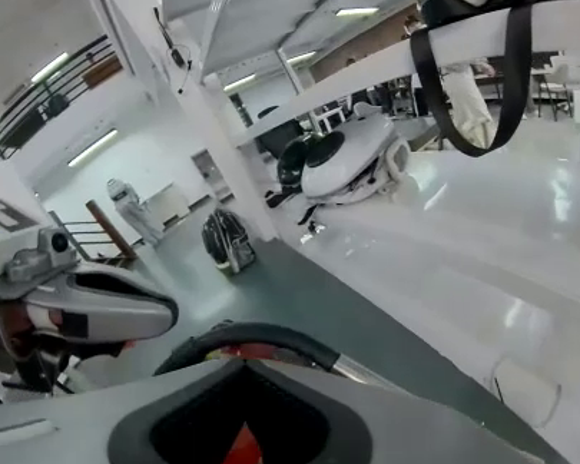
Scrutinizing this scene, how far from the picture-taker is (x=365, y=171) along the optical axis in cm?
78.3

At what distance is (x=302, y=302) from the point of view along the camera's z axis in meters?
0.961

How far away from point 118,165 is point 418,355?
202.91 inches

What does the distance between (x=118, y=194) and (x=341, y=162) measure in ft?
12.454

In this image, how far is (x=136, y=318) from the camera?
0.107 m

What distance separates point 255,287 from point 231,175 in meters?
0.814

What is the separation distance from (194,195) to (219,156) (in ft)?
11.759

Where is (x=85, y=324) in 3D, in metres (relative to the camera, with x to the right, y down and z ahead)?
(-0.123, 0.056, 0.088)

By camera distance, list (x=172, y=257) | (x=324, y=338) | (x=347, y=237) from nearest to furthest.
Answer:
1. (x=324, y=338)
2. (x=347, y=237)
3. (x=172, y=257)

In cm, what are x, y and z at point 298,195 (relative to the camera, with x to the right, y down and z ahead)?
(5.0, -20.1, 119.6)

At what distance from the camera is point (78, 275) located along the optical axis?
11.9cm

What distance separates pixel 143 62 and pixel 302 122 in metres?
2.753

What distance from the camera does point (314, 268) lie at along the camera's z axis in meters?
1.143

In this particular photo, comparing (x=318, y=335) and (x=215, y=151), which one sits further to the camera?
(x=215, y=151)

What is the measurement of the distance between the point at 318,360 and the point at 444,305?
0.758m

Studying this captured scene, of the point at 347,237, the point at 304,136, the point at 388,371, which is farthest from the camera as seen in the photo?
the point at 347,237

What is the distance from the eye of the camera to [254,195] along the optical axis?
146.8 centimetres

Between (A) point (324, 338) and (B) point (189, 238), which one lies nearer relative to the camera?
(A) point (324, 338)

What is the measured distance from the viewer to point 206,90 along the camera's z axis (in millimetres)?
1133

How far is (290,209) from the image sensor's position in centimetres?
110.5

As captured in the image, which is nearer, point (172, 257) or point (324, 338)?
point (324, 338)

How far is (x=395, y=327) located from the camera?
687 millimetres

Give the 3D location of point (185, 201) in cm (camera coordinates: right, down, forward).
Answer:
(-231.2, -72.8, 444.1)
